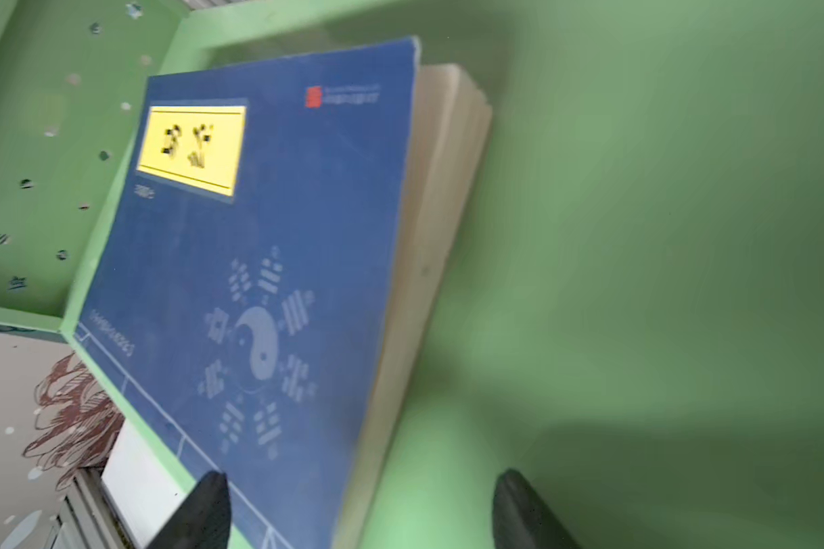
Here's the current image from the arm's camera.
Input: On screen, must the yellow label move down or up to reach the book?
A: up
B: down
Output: B
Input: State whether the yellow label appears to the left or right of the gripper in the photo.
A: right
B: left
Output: B
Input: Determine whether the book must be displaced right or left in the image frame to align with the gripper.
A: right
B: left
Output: A
